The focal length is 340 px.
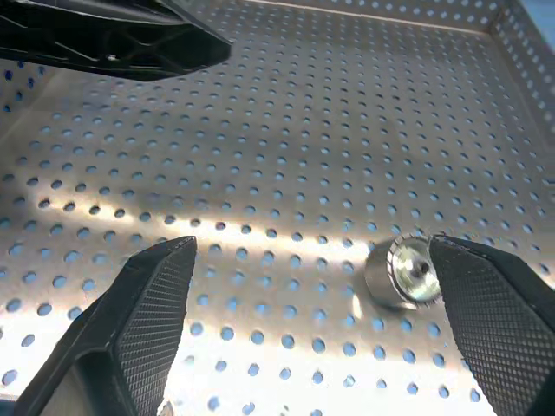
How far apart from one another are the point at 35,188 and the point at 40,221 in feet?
0.087

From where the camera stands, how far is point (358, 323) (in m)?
0.187

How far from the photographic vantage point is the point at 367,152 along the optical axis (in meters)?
0.268

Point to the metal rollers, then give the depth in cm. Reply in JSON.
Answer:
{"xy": [406, 270], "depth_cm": 17.8}

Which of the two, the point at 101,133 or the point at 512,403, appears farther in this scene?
the point at 101,133

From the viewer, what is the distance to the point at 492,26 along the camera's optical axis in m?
0.401

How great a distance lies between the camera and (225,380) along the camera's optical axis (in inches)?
6.40

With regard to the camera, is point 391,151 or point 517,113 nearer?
point 391,151

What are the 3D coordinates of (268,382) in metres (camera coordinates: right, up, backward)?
(-0.001, -0.086, -0.165)

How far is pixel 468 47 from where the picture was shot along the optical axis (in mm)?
386

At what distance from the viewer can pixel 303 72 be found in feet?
1.068

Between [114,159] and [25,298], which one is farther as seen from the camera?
[114,159]

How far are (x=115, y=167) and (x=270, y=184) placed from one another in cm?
10.5

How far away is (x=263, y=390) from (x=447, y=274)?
11.1cm

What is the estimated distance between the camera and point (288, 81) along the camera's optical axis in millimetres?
314

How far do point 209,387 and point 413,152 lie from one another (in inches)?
8.84

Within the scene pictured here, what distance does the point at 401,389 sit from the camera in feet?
0.560

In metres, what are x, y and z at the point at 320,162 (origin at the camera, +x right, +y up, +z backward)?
(0.036, 0.032, -0.256)
